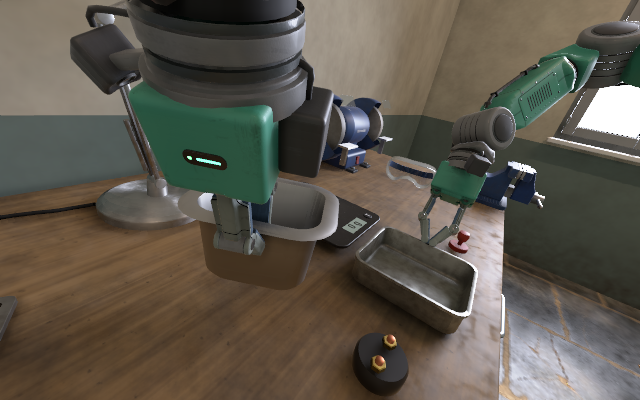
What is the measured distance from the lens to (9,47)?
36.4 centimetres

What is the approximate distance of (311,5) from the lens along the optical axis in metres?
0.778

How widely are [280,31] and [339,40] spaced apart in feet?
3.337

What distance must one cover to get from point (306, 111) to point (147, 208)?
406 mm

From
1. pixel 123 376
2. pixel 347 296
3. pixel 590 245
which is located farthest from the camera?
pixel 590 245

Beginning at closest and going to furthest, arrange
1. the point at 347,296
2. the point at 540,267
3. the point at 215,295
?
1. the point at 215,295
2. the point at 347,296
3. the point at 540,267

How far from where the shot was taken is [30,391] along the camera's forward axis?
19.9 centimetres

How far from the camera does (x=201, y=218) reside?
19.8 cm

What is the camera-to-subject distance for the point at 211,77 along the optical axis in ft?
0.288

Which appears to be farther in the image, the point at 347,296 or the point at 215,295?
the point at 347,296

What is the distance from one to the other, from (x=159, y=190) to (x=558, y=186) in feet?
8.047

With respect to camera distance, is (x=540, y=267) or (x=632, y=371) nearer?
(x=632, y=371)

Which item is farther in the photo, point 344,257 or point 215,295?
point 344,257

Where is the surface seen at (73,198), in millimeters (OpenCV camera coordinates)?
(-414, -3, 432)

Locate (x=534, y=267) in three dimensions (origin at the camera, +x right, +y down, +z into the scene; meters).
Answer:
(1.704, 0.536, 2.042)

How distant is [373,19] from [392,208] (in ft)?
2.935

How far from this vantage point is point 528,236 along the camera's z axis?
2038mm

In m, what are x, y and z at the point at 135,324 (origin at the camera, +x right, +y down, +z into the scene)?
(-0.187, 0.126, 0.261)

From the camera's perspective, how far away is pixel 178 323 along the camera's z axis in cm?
27.0

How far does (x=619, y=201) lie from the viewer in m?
1.704

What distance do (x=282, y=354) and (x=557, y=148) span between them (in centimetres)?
236.4

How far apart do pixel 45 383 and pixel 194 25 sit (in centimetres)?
29.8

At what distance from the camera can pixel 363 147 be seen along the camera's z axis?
3.180 ft
